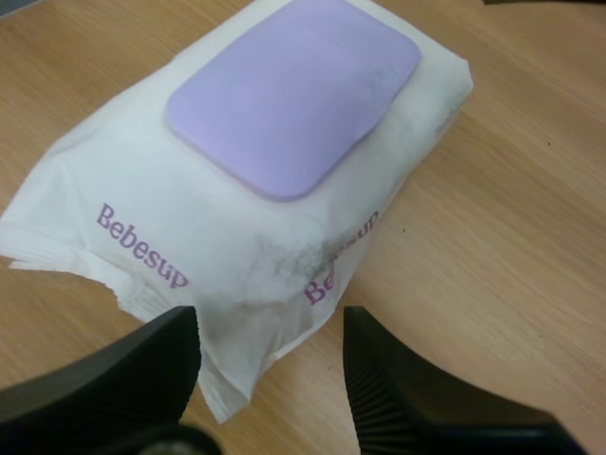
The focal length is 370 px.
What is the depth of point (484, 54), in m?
0.301
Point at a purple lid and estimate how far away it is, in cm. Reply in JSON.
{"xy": [285, 101], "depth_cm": 14.3}
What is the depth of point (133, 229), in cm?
12.7
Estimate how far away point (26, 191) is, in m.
0.137
